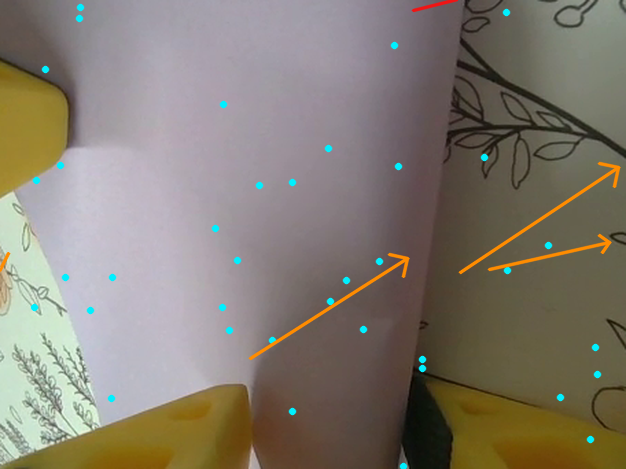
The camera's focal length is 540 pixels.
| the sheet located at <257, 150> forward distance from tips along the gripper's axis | 1.1 centimetres |
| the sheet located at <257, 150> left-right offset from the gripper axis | left 1.3 centimetres |
